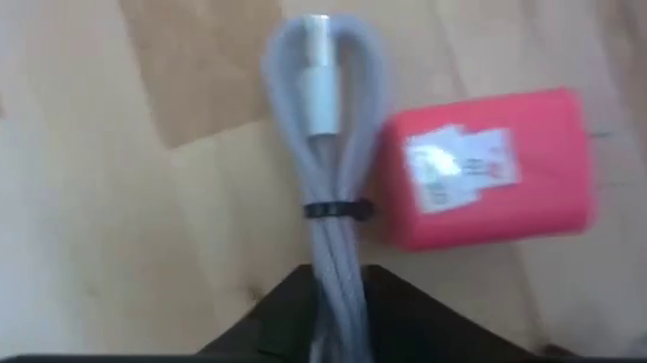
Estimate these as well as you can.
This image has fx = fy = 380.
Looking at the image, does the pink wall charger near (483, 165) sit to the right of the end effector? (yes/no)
Yes
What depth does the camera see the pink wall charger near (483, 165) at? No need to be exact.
3 in
